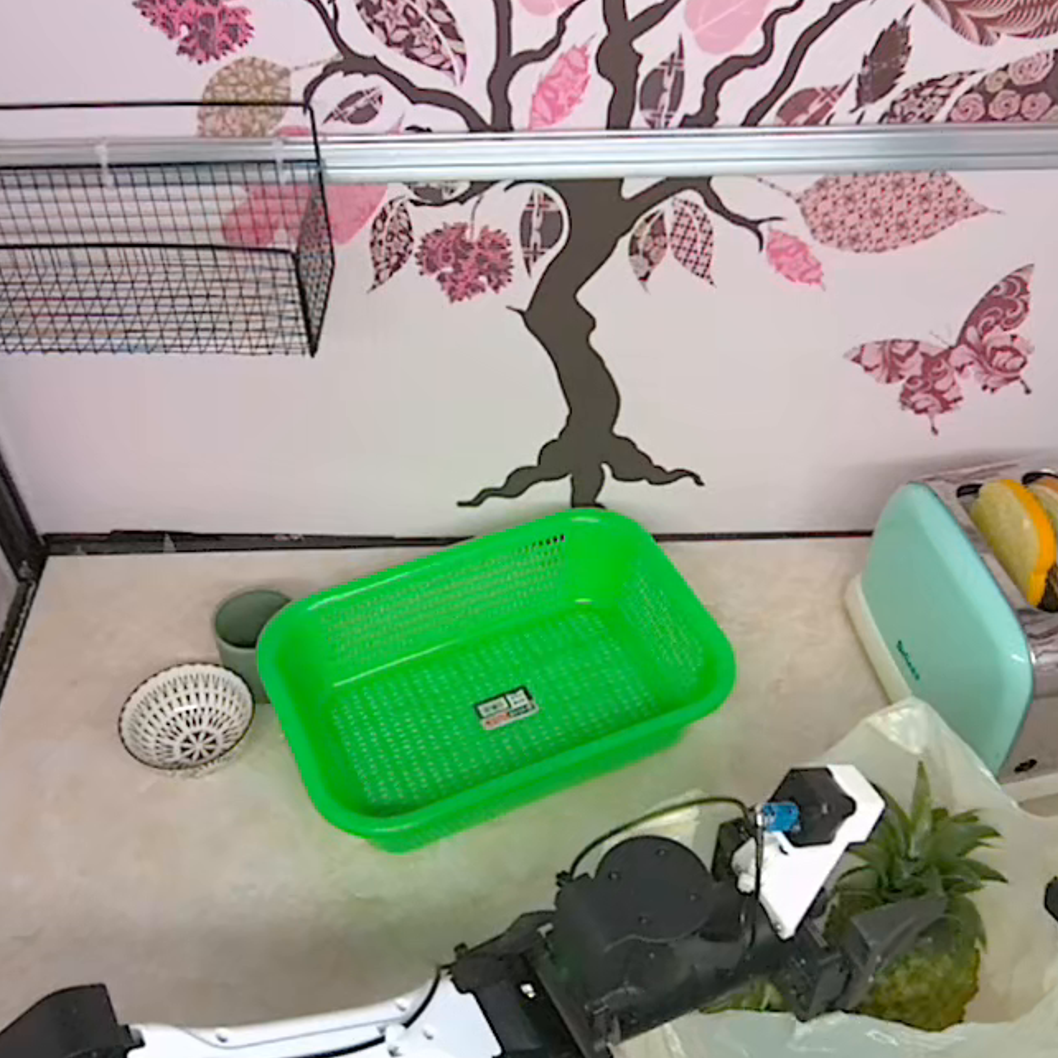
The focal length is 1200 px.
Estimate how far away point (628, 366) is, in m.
1.133
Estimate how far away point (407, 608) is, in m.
1.112
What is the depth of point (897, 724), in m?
0.724
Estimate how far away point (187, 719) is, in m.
1.076
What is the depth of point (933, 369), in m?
1.134
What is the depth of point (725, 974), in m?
0.625
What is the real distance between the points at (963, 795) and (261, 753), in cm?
60.6
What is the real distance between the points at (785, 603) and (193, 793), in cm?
58.2
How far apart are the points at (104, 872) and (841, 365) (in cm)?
80.4
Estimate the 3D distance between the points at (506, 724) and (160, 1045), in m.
0.631
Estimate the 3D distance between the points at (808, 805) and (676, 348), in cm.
64.5
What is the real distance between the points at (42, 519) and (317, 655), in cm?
40.1
